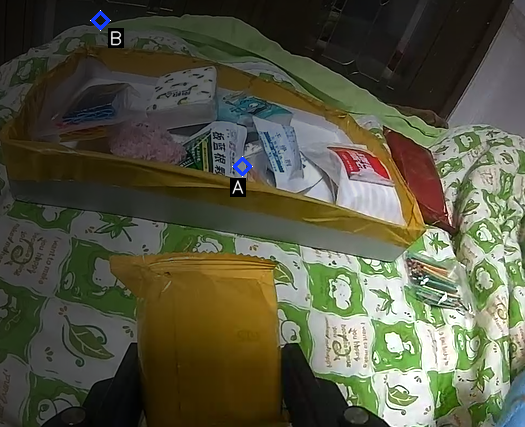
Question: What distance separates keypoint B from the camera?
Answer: 89.4 centimetres.

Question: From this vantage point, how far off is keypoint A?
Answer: 23.5 centimetres.

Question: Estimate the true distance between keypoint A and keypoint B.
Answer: 104.7 centimetres.

